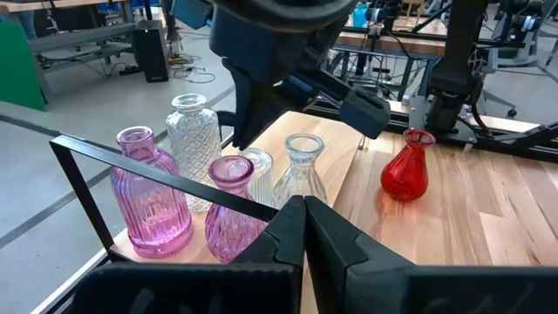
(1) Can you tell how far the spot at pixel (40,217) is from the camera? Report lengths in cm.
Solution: It's about 149.6 cm away.
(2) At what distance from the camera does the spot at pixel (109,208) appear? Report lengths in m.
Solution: That's 1.575 m.
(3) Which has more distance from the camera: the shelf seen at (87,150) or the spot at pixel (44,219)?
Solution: The spot at pixel (44,219) is deeper.
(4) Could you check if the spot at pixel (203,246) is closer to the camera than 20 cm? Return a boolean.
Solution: False
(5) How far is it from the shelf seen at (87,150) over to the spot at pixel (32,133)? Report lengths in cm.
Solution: 269.2 cm or so.
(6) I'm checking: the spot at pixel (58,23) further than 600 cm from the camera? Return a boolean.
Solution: False
